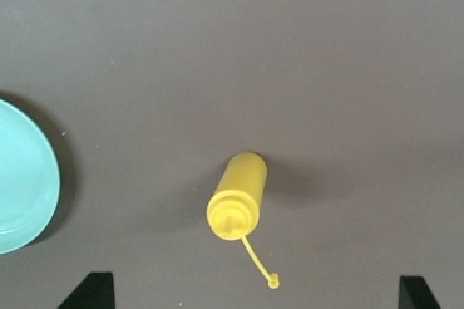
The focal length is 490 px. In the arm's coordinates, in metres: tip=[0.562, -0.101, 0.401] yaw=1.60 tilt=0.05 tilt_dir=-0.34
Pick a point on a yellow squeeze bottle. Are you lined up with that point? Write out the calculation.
Yellow squeeze bottle: pixel (238, 196)
Going straight down, the gripper lands at: (286, 103)
Offset right in the image ≈ -0.042 m
Offset up in the image ≈ -0.064 m
Image right, in the arm's axes = (cos(yaw), sin(yaw)) = (cos(1.60), sin(1.60)) = (-0.029, 1.000)
Image up, in the arm's axes = (-sin(yaw), cos(yaw)) = (-1.000, -0.029)
Move = offset right × image right + offset up × image up = -0.042 × (-0.029, 1.000) + (-0.064) × (-1.000, -0.029) = (0.065, -0.040) m
Goal = tip + move = (0.562, -0.101) + (0.065, -0.040) = (0.627, -0.141) m
Length of the move = √(0.065² + (-0.040)²) = 0.076 m
Lined up (within 0.02 m)? 0.076 ≥ 0.02, so no
